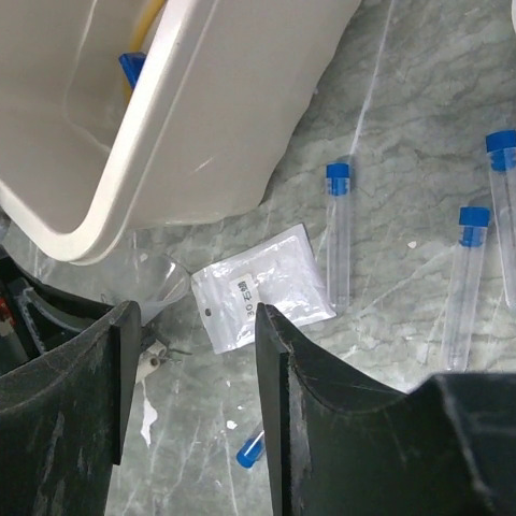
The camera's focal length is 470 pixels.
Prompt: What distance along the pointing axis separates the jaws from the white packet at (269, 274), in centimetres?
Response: The white packet at (269, 274) is 10.2 centimetres ahead.

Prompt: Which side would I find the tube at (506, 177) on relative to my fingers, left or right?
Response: I'd say right.

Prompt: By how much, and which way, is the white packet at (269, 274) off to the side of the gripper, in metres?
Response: Something like 0.039 metres right.

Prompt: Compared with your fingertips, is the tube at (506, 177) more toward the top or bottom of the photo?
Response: The tube at (506, 177) is nearer the top of the photo than the fingertips.

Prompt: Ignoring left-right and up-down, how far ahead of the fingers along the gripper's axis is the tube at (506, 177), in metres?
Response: Roughly 0.086 metres.

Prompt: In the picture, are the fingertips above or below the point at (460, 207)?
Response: In the picture, the fingertips are below the point at (460, 207).

